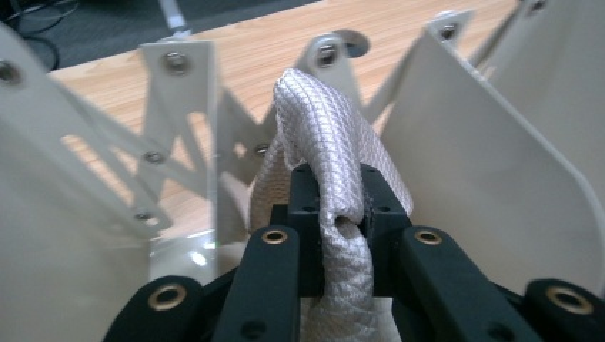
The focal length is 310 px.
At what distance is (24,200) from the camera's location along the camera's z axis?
0.120 metres

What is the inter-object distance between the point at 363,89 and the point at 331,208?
25.0 centimetres

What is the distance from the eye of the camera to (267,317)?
0.051 m

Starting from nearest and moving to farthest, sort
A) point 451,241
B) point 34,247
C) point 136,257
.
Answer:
1. point 451,241
2. point 34,247
3. point 136,257

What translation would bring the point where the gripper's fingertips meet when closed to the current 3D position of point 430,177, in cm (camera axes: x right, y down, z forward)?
(4.6, -0.5, 2.2)

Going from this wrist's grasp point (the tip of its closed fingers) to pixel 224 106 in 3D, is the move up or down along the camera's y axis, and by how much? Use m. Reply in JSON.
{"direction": "up", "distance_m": 0.033}

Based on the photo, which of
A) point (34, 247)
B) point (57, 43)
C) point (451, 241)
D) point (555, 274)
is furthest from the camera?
point (57, 43)

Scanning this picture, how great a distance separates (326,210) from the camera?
0.259ft

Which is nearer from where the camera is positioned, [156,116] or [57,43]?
[156,116]

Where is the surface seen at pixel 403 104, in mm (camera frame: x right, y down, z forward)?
(45, -30, 138)

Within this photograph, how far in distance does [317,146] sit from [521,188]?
6.9 centimetres

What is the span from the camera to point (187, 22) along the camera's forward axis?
4.364 feet

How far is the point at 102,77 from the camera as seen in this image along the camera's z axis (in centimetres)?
30.0

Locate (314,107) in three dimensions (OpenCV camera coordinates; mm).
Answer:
(3, -19, 93)

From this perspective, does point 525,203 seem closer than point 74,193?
Yes

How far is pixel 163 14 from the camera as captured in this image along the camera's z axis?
1.358 meters

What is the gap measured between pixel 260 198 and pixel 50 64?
1.471 meters

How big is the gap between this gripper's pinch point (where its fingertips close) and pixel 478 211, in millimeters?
59

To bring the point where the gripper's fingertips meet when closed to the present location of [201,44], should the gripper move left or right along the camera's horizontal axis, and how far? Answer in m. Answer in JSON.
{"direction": "left", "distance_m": 0.042}

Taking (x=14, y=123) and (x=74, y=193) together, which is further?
(x=74, y=193)

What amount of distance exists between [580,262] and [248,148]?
0.125 meters

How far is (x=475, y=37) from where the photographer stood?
1.166 feet

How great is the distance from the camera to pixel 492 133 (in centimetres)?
10.3

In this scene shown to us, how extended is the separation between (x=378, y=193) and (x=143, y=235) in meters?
0.179

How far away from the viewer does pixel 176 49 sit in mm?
101

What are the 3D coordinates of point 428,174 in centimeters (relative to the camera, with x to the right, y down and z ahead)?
(5.5, 0.1, 13.6)

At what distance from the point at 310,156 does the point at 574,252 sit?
0.274 ft
